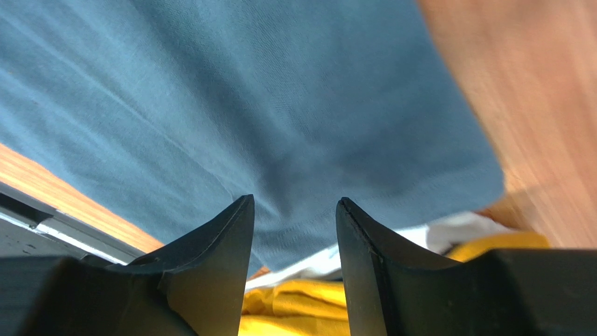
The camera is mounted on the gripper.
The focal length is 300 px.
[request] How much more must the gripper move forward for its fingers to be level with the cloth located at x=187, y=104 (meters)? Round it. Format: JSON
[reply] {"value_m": 0.04}
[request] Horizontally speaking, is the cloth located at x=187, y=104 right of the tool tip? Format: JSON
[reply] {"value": false}
